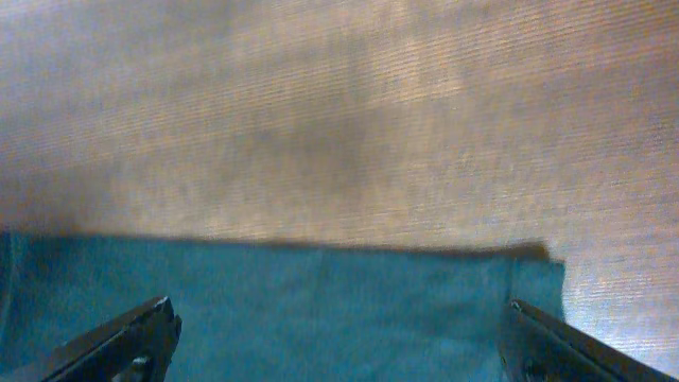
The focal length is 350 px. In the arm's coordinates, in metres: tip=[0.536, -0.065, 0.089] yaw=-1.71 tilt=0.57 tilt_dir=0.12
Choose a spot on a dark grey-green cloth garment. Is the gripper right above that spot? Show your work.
Dark grey-green cloth garment: at (310, 313)
Going straight down, the gripper lands at: (365, 275)
Error right in the image ≈ -0.030 m
Error up in the image ≈ -0.022 m
Image right, in the arm's axes = (cos(yaw), sin(yaw)) = (cos(-1.71), sin(-1.71)) = (-0.139, -0.990)
Image up, in the arm's axes = (-sin(yaw), cos(yaw)) = (0.990, -0.139)
Move = error right · image right + error up · image up = -0.030 · (-0.139, -0.990) + (-0.022) · (0.990, -0.139) = (-0.018, 0.033) m
Goal = tip + move = (0.536, -0.065) + (-0.018, 0.033) = (0.518, -0.032) m
Distance to move = √((-0.018)² + 0.033²) = 0.038 m
Lined up (within 0.02 m)? 0.038 ≥ 0.02, so no
